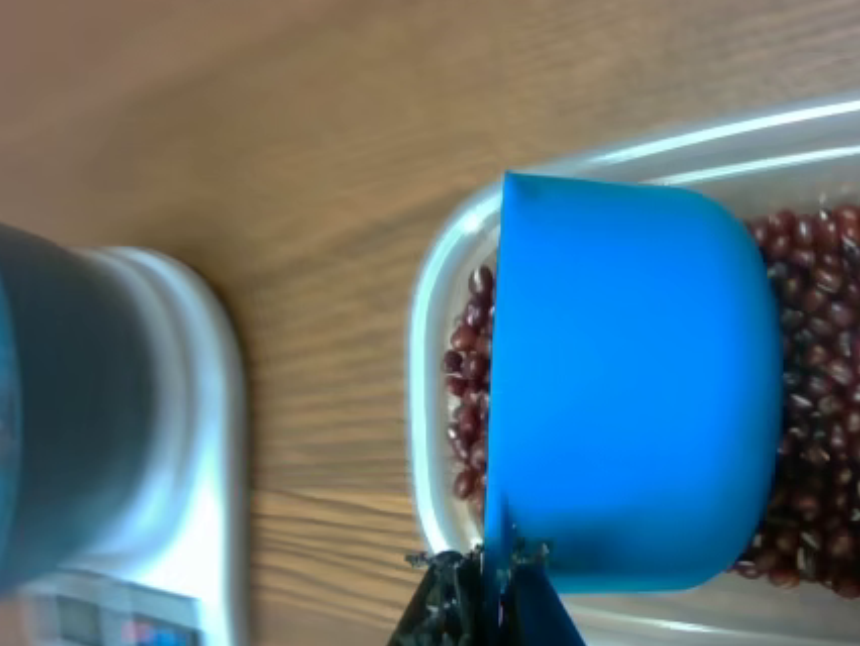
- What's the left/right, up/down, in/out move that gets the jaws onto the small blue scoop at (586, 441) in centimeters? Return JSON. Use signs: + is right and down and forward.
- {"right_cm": 1.3, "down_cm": -1.7, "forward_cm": 1.2}
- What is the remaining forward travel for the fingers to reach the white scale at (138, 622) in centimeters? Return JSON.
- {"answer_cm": 15.8}
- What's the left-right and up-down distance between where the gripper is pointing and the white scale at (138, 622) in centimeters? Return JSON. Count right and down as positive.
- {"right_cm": -17.8, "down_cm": 18.0}
